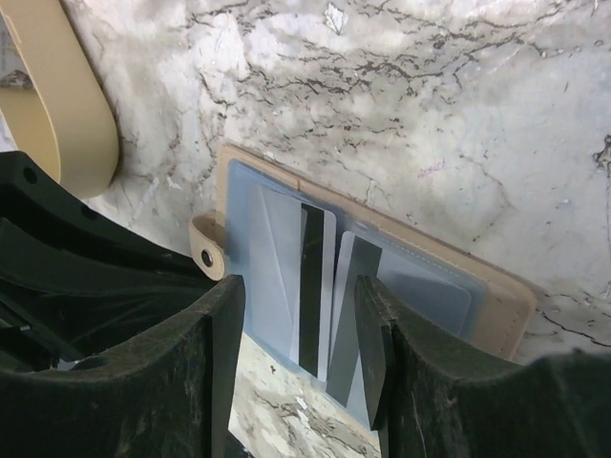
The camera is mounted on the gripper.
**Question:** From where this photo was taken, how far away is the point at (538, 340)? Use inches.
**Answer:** 5.0 inches or so.

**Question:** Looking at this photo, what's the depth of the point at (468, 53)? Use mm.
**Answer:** Depth: 120 millimetres.

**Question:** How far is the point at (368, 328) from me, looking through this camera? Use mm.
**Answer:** 120 millimetres.

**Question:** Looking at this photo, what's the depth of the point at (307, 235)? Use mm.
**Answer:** It's 183 millimetres away.

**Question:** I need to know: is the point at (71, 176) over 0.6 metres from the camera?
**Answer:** Nope

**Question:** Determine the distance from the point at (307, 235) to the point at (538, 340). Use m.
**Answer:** About 0.097 metres apart.

